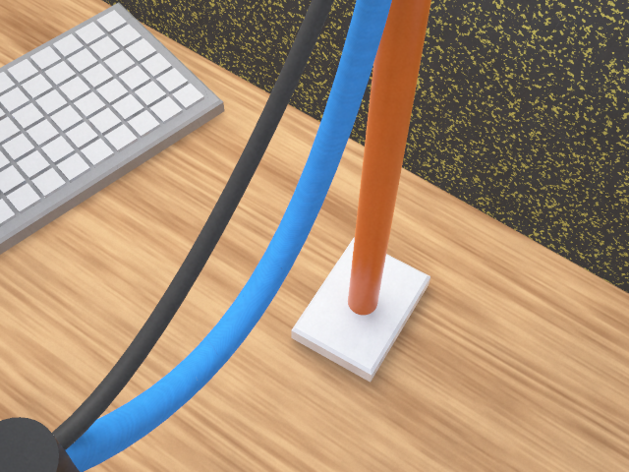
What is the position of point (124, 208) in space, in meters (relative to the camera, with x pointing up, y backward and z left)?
(0.018, -0.572, 0.127)

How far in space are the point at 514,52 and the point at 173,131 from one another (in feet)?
0.983

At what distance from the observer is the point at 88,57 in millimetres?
619

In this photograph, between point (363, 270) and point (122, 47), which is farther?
point (122, 47)

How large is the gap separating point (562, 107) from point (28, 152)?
431 millimetres

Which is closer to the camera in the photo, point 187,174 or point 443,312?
point 443,312

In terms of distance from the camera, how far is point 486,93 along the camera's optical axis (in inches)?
30.11

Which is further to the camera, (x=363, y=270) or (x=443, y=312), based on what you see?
(x=443, y=312)

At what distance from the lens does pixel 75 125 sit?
1.932 ft

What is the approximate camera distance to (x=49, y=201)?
55.8cm

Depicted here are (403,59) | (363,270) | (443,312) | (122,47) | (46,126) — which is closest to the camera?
(403,59)

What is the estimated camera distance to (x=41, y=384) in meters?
0.507

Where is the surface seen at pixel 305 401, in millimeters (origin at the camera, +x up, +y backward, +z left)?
(-98, -504, 6)

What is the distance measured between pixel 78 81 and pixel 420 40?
0.354 meters

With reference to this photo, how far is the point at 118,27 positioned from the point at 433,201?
0.881 ft

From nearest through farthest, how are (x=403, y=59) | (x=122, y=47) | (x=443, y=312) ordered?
(x=403, y=59), (x=443, y=312), (x=122, y=47)

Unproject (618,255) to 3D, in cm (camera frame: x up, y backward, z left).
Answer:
(-1.8, -81.7, -29.1)

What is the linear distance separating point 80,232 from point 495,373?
28.1 cm

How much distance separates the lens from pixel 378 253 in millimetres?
455

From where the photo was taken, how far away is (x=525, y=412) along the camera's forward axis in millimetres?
503

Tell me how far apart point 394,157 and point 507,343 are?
0.636 ft

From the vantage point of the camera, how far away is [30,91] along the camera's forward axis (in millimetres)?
601

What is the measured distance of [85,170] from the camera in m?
0.567
